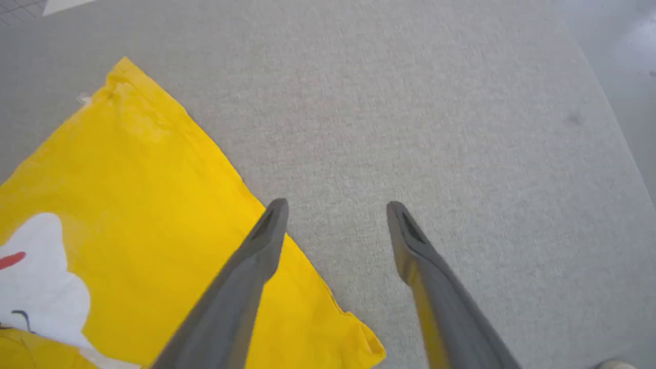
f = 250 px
Is the surface at 279,141 nearer than 400 millimetres to the camera or not?

Yes.

Can you tell if the surface at 222,33 is more than 400 millimetres away from the camera?

No.

Please compute the straight-line distance between the surface at 160,209 and the surface at 598,144. A rough figure will do.

373 millimetres.

Is the surface at 160,209 in excess of 100 millimetres from the lens?

Yes.

Depth estimate for the surface at 330,69, please. A rough figure will do.

233 millimetres.

By how much does the camera's distance to the surface at 119,22 exceed its distance to the surface at 537,355? A rough figure will do.

101 millimetres.

